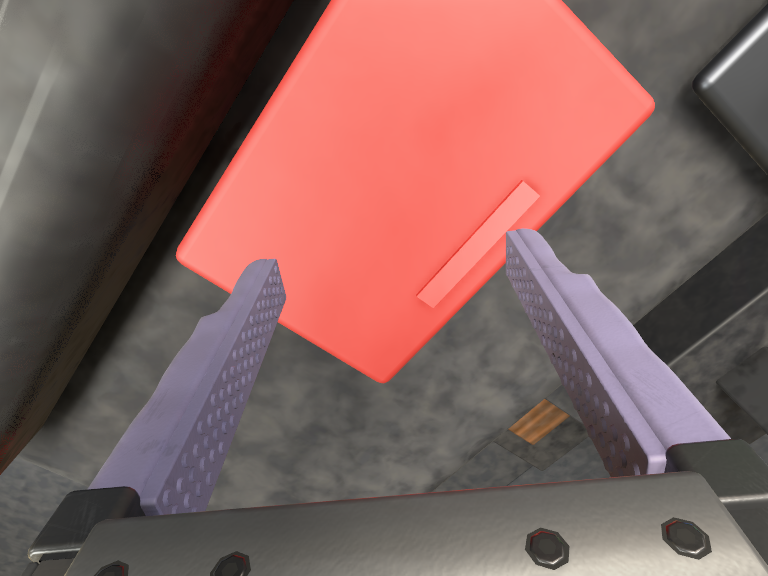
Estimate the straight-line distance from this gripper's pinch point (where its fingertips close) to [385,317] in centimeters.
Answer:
16.1

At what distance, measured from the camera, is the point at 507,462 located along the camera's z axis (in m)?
1.74

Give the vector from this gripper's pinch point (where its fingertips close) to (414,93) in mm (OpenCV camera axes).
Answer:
(14, -100, 90)

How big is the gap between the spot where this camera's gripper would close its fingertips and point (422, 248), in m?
0.14

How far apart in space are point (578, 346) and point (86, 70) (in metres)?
0.26

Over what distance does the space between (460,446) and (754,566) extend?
548 millimetres

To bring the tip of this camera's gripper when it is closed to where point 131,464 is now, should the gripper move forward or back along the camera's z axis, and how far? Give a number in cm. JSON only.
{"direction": "back", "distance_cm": 8.3}

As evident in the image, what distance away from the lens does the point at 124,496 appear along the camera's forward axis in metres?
0.08

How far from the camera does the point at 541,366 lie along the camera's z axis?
0.51m

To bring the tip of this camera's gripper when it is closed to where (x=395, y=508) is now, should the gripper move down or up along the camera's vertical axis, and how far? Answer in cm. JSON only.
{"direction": "down", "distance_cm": 3.6}

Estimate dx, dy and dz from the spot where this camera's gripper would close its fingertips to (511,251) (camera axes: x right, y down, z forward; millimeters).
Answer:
(39, -4, -14)

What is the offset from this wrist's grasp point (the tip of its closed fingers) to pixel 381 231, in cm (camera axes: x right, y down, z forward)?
(-0.5, -2.8, 12.8)

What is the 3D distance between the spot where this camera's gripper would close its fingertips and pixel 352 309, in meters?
0.16

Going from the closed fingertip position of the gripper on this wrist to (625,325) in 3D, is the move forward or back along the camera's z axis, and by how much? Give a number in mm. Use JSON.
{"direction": "back", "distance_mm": 64}

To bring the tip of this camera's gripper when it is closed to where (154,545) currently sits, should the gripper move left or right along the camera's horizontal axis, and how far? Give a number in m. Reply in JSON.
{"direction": "left", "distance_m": 0.032}

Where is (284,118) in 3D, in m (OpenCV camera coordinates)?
(-0.056, -0.096, 0.263)

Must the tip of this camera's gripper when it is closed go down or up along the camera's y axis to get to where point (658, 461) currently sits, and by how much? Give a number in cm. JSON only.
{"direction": "down", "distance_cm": 3.6}

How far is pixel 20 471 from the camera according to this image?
1.72 m

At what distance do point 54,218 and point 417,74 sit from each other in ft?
0.74

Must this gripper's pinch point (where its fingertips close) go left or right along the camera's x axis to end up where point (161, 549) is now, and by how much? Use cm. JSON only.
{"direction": "left", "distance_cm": 3.1}
